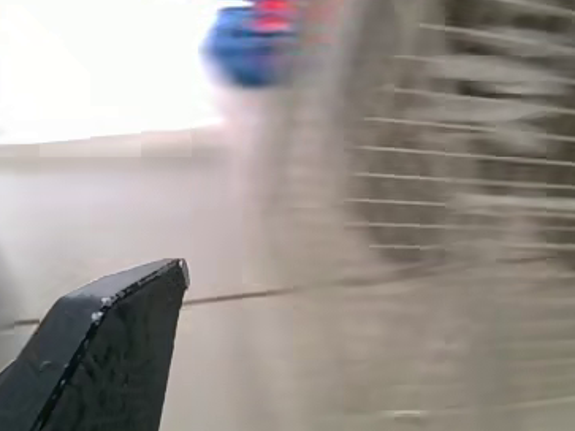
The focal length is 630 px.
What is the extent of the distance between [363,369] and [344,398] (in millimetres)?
19

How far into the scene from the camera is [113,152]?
36.2 cm

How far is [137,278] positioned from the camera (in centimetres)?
8.6

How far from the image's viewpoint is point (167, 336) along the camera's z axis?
9.2 cm

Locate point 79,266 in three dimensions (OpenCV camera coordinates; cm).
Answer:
(-9.4, 2.4, 29.5)

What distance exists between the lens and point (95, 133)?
1.215 feet

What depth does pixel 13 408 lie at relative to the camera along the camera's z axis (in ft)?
0.205

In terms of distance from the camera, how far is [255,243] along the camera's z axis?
32.6cm

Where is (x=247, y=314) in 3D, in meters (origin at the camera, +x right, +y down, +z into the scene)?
(-0.017, 0.045, 0.290)

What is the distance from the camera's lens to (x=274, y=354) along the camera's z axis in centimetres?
27.4

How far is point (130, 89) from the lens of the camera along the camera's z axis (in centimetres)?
40.8

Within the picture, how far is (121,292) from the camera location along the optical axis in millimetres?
79

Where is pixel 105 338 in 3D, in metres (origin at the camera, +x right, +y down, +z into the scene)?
(-0.021, 0.014, 0.073)
